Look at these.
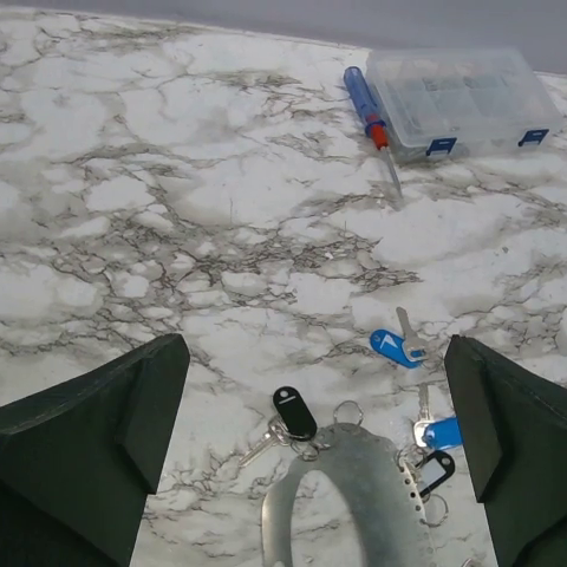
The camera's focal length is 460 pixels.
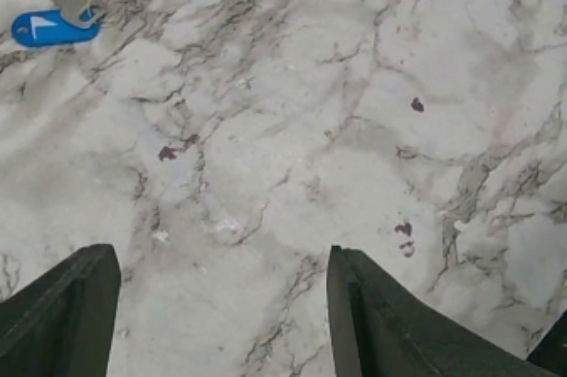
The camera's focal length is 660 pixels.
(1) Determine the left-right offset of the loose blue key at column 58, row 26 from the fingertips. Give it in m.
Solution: left: 0.102 metres
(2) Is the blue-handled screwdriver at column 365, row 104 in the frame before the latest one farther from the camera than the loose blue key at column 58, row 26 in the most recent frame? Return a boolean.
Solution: true
